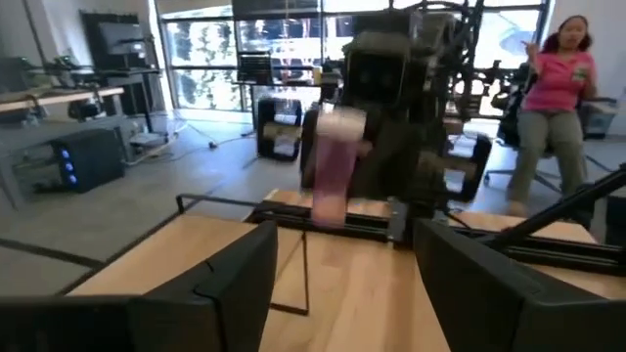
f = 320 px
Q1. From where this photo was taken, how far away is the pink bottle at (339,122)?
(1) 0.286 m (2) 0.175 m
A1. 2

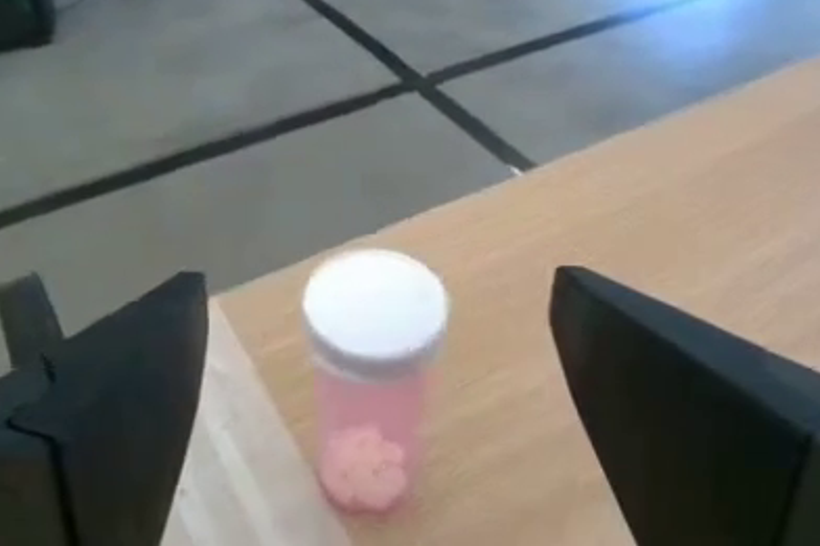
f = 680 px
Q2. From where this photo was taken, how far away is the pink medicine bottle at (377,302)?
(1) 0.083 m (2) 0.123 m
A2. 2

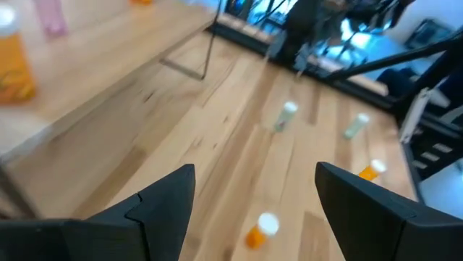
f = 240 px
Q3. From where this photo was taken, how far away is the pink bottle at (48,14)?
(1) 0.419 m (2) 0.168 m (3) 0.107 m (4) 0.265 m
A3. 4

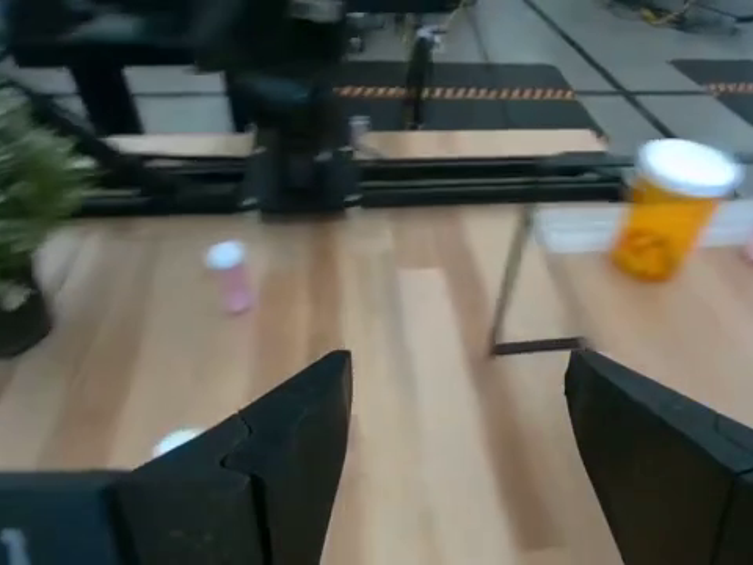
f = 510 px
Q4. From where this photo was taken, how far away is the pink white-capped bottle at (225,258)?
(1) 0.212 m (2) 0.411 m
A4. 2

